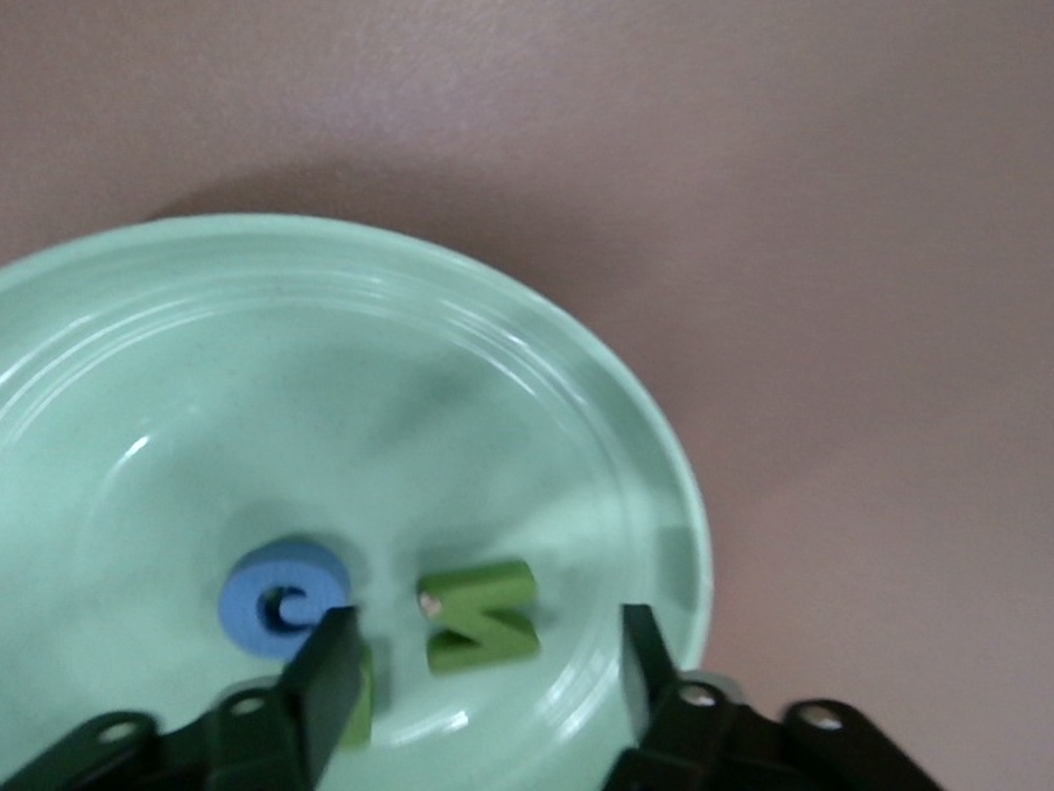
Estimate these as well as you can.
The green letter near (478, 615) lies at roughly 17 centimeters from the camera.
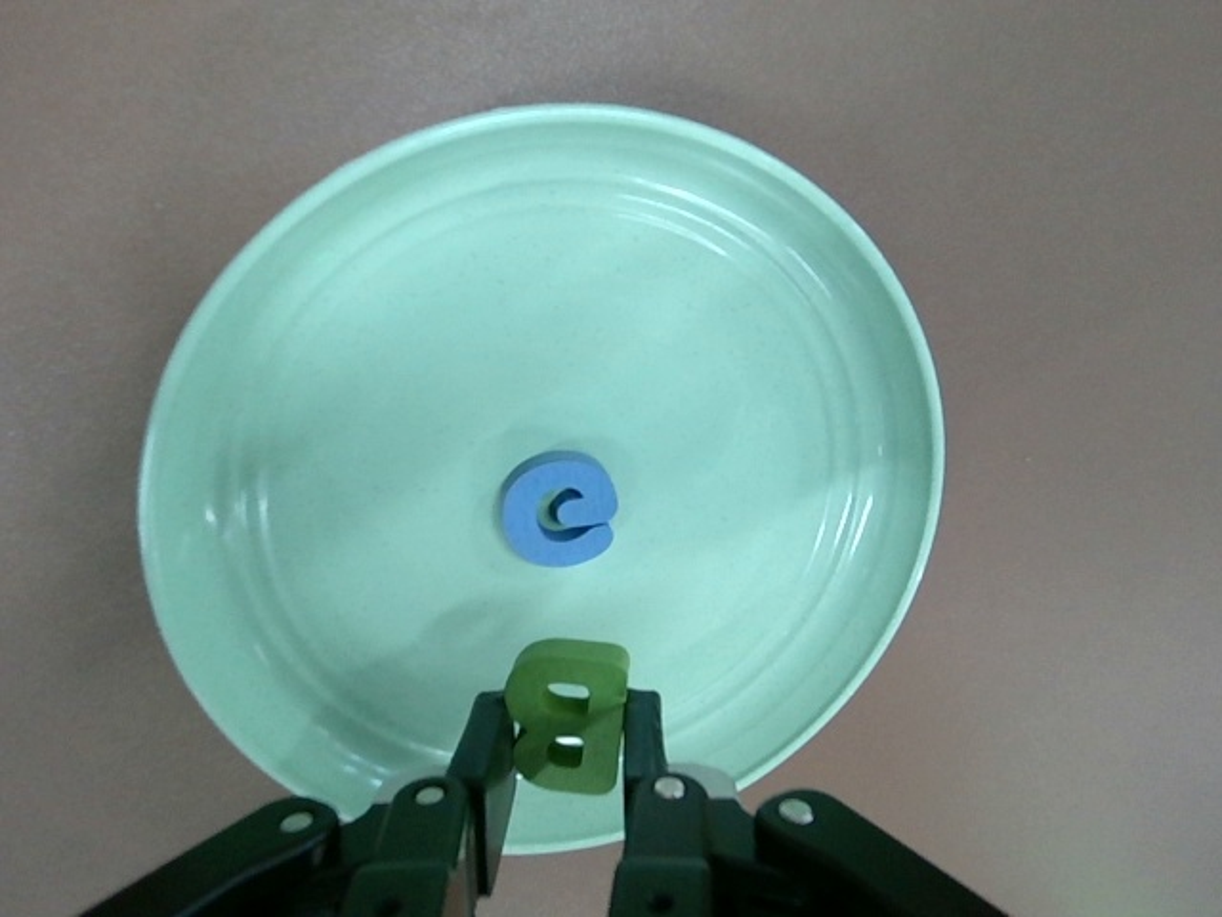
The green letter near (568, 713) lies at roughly 15 centimeters from the camera.
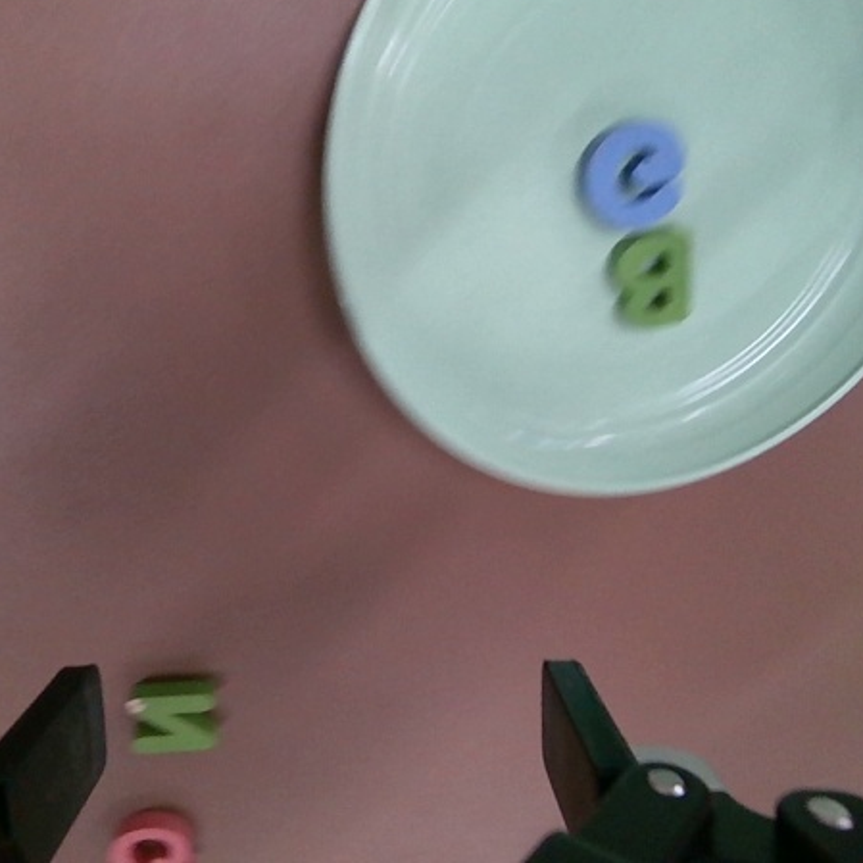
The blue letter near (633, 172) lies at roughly 22 centimeters from the camera.
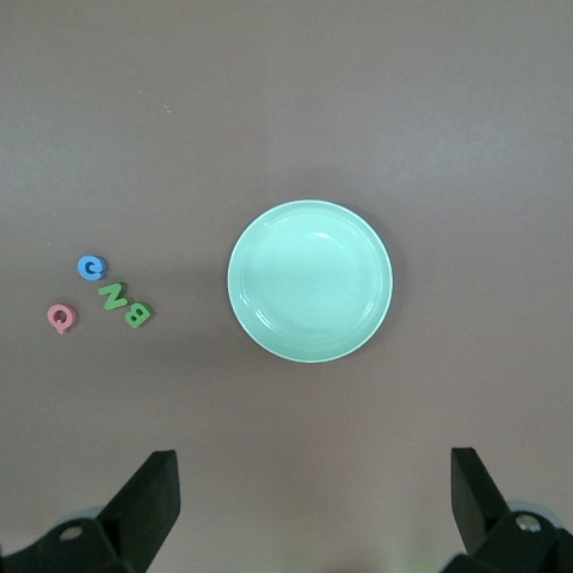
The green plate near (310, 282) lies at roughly 57 centimeters from the camera.
